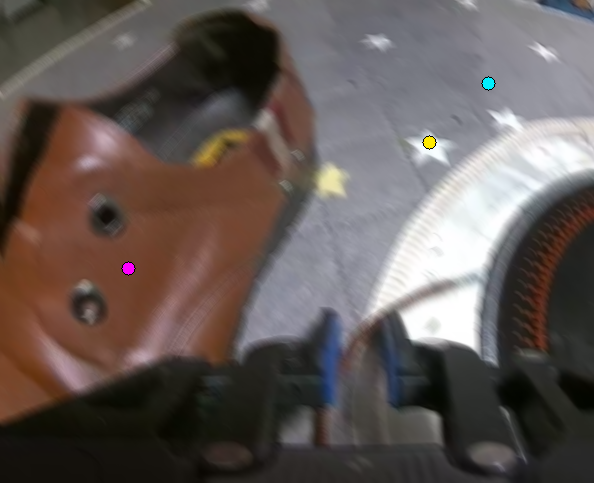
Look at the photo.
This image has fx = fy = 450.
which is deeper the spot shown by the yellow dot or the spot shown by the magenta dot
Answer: The spot shown by the yellow dot.
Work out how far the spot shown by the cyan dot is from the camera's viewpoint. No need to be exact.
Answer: Approximately 28 cm.
